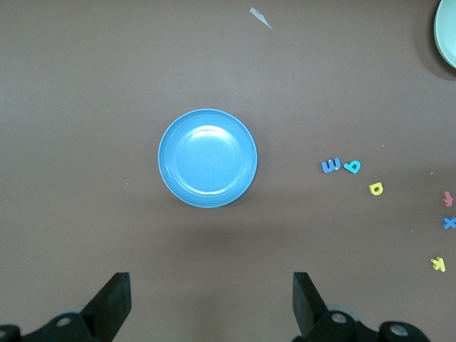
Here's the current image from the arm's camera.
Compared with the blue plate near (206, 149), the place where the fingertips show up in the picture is lower.
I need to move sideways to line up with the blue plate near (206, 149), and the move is 4 cm to the left.
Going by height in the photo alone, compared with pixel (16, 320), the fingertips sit higher.
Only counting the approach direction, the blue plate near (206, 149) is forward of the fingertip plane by 41 cm.
